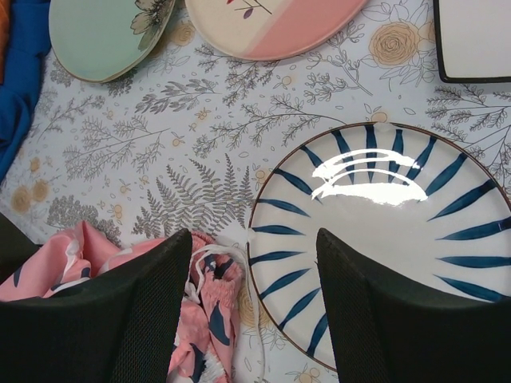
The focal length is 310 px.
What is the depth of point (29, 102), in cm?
42.5
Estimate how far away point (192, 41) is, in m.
0.343
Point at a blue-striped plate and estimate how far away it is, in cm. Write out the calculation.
Pixel: (398, 191)
Edge pixels: (254, 281), (494, 182)
Size in pixels = sqrt((494 - 254)^2 + (281 - 182)^2) = 260 px
Actual size ≈ 20.1 cm
Distance from the camera = focal length * actual size / size in pixels = 310 * 20.1 / 260 = 24.0 cm
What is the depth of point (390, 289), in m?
0.077
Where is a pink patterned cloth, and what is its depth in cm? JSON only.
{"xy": [78, 253], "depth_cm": 32.5}
